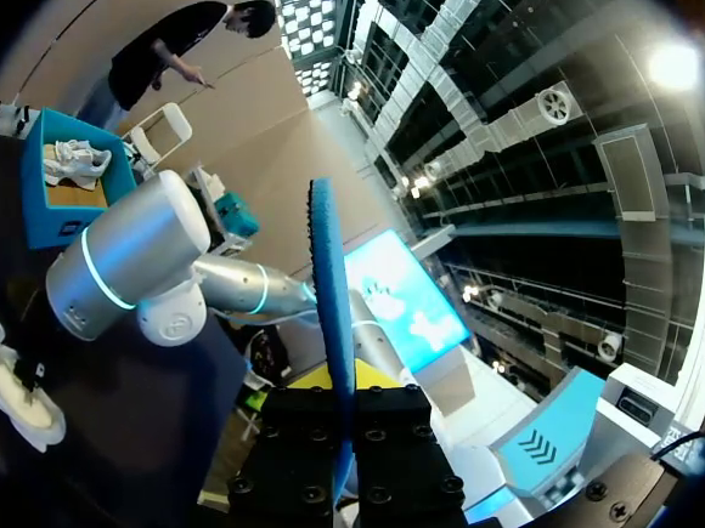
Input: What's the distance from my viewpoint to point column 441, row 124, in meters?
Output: About 4.456 m
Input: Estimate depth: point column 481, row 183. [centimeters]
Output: About 482.3 cm
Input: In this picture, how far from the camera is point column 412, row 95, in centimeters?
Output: About 416.8 cm
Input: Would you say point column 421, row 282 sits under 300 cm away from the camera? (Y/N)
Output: Y
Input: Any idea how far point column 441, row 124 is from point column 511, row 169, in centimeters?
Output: About 167.0 cm
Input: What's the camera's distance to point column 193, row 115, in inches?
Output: About 68.6 in
